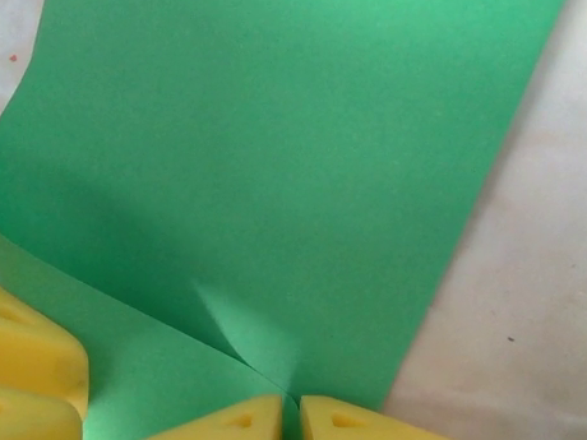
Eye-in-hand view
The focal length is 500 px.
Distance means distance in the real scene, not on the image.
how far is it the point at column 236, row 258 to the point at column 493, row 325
46 millimetres

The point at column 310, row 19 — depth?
85 millimetres

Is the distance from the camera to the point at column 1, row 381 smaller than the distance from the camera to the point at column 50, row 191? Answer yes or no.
Yes

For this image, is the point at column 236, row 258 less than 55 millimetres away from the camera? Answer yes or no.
No

